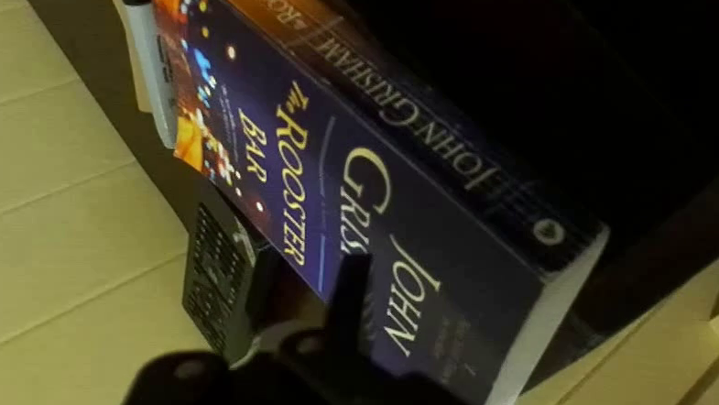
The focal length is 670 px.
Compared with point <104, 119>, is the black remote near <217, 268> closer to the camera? yep
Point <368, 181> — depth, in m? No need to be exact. roughly 0.20 meters
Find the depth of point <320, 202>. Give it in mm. roughly 234 millimeters
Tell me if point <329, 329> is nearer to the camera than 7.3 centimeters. nope
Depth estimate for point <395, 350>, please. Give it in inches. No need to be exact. roughly 9 inches
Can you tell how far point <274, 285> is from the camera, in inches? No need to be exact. roughly 14 inches
